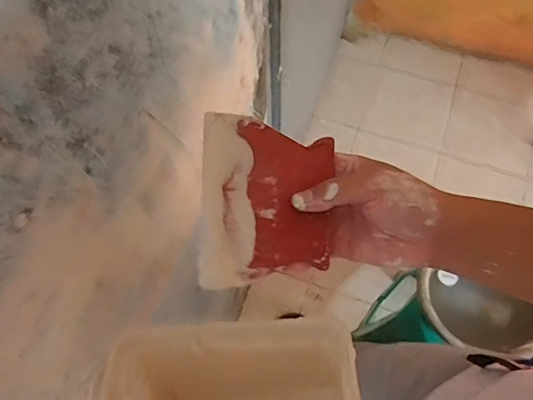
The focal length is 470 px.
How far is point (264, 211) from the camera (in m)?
0.350
